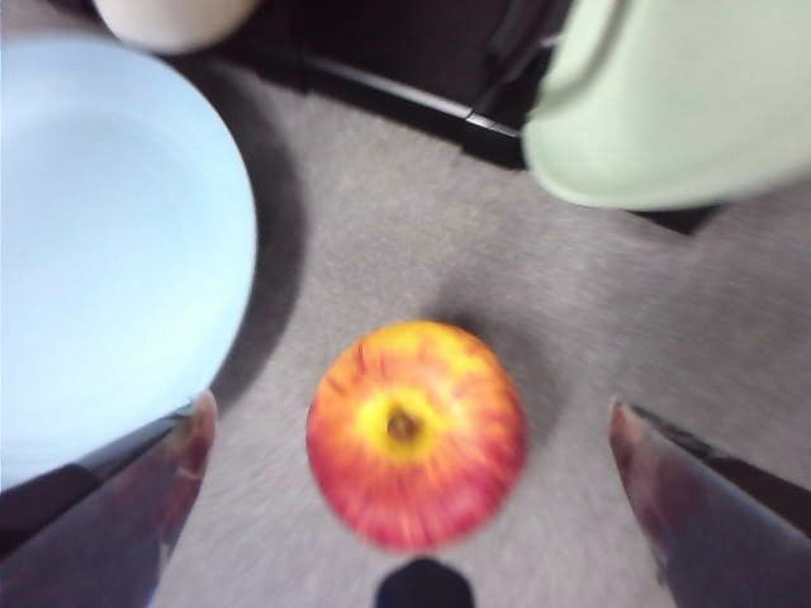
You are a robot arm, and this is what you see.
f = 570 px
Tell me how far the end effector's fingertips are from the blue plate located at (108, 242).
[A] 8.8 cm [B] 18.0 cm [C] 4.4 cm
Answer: [B] 18.0 cm
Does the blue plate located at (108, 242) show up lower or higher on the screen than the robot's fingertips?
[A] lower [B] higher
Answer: [B] higher
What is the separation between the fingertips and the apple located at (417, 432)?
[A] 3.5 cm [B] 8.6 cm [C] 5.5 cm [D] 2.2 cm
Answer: [A] 3.5 cm
